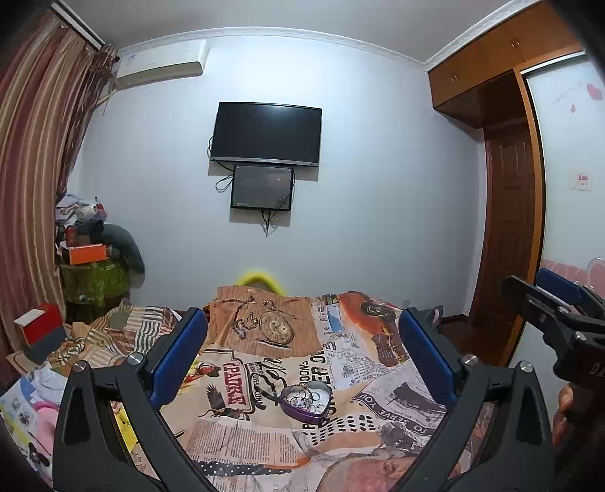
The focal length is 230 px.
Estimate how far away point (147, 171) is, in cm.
137.8
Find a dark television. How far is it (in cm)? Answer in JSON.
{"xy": [267, 134], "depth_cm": 142.1}
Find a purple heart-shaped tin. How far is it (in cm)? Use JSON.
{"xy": [307, 401], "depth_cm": 37.7}
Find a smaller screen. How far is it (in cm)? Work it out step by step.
Location: (262, 187)
Opposite edges: (232, 186), (291, 189)
Size in pixels = sqrt((291 - 232)^2 + (189 - 186)^2) = 59 px
Actual size ≈ 39.3 cm
Distance from the camera = focal length * actual size / size in pixels = 230 * 39.3 / 59 = 153.2 cm
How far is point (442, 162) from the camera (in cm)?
171.1
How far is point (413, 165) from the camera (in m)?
1.672
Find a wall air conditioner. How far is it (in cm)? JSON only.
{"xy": [163, 66], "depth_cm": 114.1}
